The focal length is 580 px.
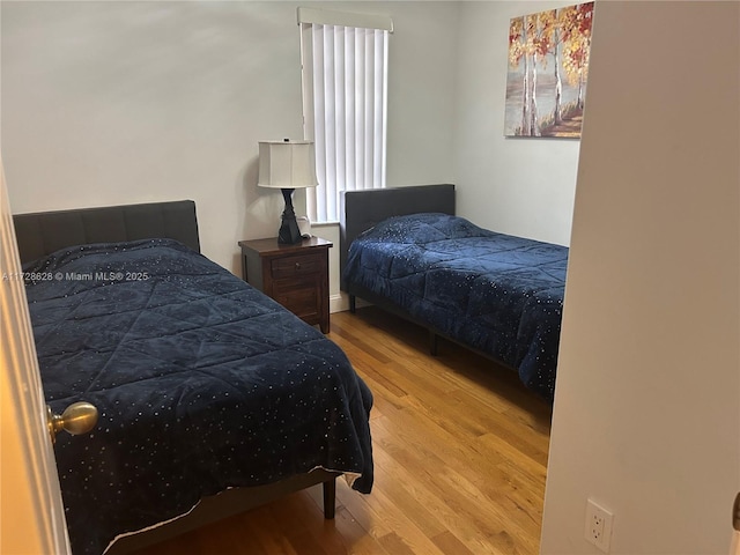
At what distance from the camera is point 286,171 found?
11.7 ft

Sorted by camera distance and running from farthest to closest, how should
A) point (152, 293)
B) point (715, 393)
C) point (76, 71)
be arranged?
point (76, 71) → point (152, 293) → point (715, 393)

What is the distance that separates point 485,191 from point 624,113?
348 centimetres

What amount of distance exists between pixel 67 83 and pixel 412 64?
233cm

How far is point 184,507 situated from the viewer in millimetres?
1694

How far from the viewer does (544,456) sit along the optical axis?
2561 mm

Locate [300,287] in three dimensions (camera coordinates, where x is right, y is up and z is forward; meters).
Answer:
(-0.45, -0.06, 3.76)

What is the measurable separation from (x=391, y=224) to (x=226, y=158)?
1.22 m

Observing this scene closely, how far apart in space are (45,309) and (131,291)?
35 centimetres

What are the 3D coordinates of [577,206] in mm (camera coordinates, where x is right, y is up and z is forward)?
(430, 147, 1209)

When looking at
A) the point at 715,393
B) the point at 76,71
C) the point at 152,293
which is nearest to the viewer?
the point at 715,393

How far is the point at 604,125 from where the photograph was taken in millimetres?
1135

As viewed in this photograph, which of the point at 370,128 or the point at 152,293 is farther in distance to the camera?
the point at 370,128

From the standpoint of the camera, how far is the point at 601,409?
1242 millimetres

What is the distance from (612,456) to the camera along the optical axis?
1233 millimetres

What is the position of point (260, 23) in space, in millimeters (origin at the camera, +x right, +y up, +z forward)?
(-685, 1592, 3656)

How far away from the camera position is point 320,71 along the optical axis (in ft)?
13.0

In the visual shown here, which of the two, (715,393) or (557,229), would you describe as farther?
(557,229)

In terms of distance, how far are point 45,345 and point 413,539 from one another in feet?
4.81

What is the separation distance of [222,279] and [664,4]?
91.6 inches

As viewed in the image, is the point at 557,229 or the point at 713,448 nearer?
the point at 713,448

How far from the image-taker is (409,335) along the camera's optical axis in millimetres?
3965

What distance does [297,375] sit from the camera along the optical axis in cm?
190
